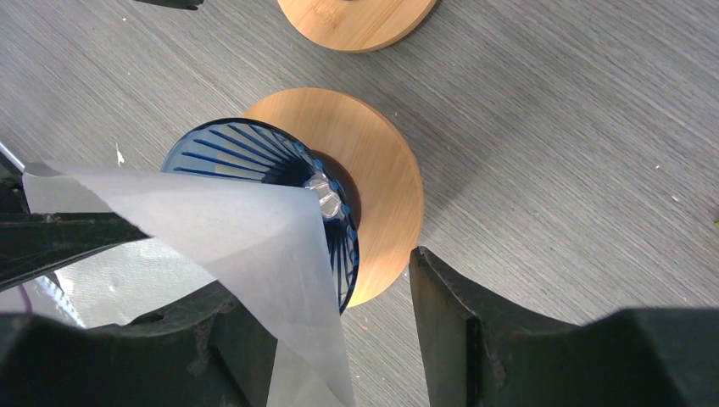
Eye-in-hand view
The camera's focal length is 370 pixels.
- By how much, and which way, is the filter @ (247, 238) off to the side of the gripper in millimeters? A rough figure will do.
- It comes to 26 mm left.
